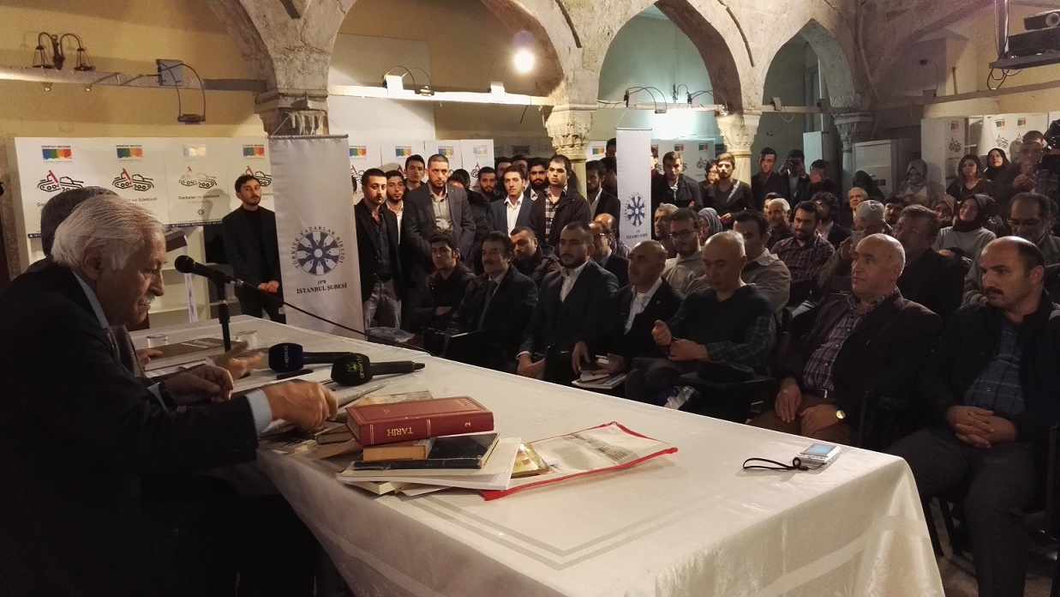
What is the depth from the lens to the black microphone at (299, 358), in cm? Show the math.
Edges: (268, 359), (352, 353)
True span across the view ≈ 28.9 cm
Span in pixels = sqrt((352 - 268)^2 + (359 - 353)^2) = 84 px
Focal length ≈ 760 px
Depth = focal length * true span / span in pixels = 760 * 28.9 / 84 = 261.5 cm
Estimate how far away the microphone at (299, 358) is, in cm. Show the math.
Edges: (268, 353), (352, 353)
True span across the view ≈ 28.8 cm
Span in pixels = 352 - 268 = 84 px
Depth = focal length * true span / span in pixels = 760 * 28.8 / 84 = 260.6 cm
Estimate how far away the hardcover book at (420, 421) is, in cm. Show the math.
Edges: (348, 426), (493, 414)
True span across the view ≈ 27.3 cm
Span in pixels = sqrt((493 - 348)^2 + (426 - 414)^2) = 145 px
Depth = focal length * true span / span in pixels = 760 * 27.3 / 145 = 143.1 cm
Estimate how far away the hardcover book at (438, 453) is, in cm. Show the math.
Edges: (362, 454), (491, 452)
True span across the view ≈ 24.3 cm
Span in pixels = sqrt((491 - 362)^2 + (454 - 452)^2) = 129 px
Depth = focal length * true span / span in pixels = 760 * 24.3 / 129 = 143.2 cm
